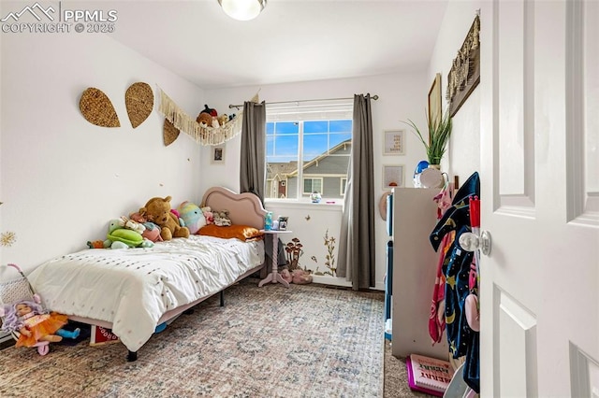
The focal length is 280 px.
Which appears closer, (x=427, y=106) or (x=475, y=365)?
(x=475, y=365)

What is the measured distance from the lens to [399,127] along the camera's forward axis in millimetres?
3324

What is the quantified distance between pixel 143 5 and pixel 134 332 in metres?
2.39

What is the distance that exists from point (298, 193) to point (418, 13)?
2319 mm

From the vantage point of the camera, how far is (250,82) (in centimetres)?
372

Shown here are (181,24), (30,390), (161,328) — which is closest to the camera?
(30,390)

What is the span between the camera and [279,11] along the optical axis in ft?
7.24

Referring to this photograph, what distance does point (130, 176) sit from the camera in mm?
2986

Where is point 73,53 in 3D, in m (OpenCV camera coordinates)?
(-1.93, -1.24, 2.40)

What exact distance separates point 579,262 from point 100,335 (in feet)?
8.43

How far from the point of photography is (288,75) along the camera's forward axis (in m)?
3.44

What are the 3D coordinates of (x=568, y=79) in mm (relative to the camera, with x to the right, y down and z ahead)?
(417, -185, 437)

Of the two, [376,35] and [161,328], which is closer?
[161,328]

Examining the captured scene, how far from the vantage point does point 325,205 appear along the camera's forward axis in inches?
141

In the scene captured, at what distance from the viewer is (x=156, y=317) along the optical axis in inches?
70.9

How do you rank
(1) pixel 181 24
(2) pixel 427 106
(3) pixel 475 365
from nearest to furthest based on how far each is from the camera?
(3) pixel 475 365
(1) pixel 181 24
(2) pixel 427 106

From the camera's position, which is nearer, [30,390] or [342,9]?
[30,390]

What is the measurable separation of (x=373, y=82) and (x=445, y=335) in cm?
278

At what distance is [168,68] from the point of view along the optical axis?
3365 mm

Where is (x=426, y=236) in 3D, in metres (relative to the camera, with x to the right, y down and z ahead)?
(0.84, 0.25, 1.87)

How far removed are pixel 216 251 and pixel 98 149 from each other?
1.47m

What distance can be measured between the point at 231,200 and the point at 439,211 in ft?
8.68

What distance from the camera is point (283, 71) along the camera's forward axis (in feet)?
10.9
